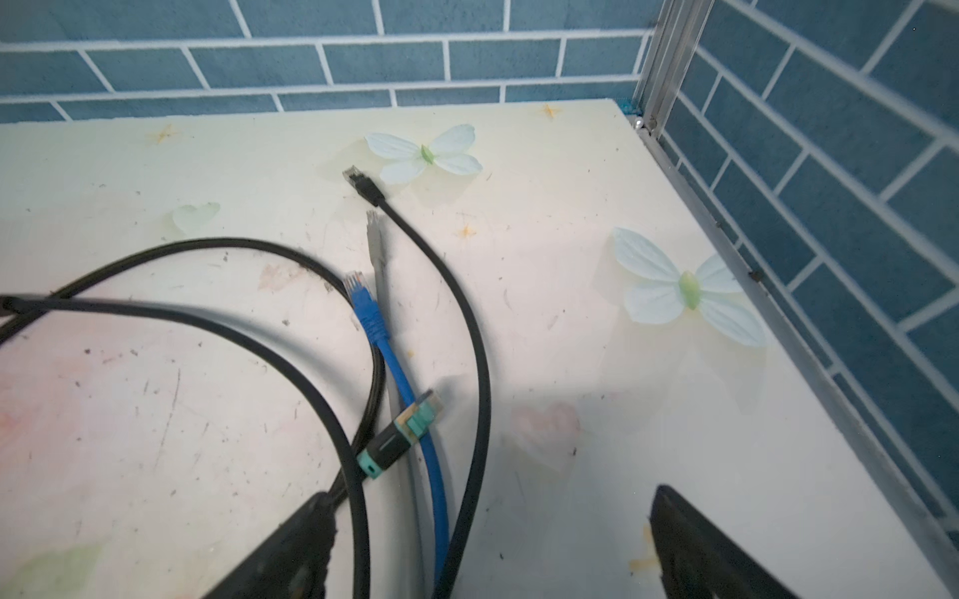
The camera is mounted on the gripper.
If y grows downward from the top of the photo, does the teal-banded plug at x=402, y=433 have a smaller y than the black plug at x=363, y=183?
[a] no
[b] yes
a
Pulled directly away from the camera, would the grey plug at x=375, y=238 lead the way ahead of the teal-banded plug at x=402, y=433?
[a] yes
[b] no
a
